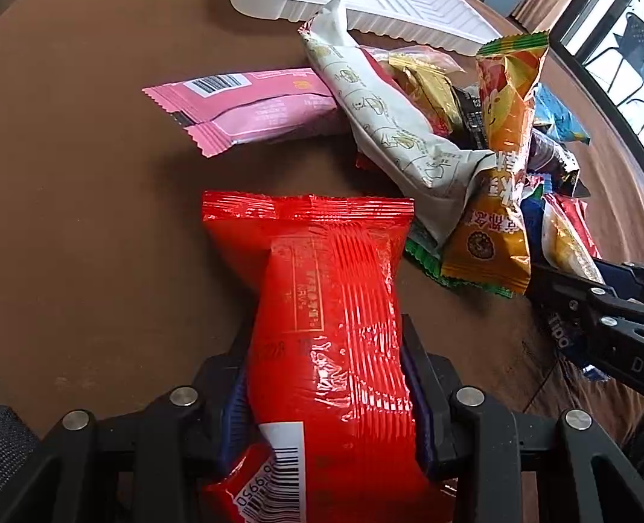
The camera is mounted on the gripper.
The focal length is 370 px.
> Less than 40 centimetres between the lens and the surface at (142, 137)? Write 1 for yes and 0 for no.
1
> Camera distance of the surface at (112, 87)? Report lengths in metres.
0.187 metres.
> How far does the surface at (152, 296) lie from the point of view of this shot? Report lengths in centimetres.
14.1 centimetres.
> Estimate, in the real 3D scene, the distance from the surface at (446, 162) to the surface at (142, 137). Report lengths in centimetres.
15.7 centimetres.
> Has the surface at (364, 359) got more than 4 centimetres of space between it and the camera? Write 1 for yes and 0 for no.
1
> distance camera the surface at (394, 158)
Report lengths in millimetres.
172 millimetres.
